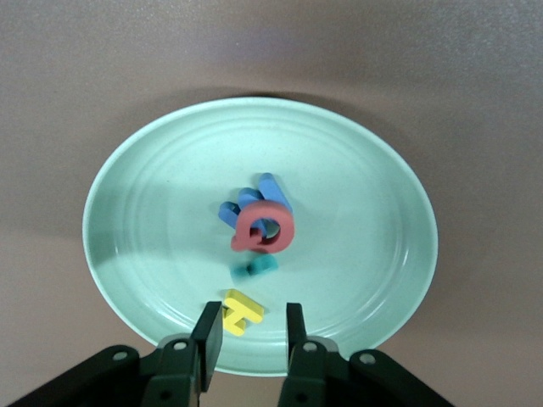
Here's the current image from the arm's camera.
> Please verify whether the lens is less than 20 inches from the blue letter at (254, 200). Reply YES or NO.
YES.
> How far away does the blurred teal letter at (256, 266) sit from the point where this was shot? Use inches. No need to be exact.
Estimated at 8 inches.
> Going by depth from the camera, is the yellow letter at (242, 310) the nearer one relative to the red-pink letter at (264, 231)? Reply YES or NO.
NO.
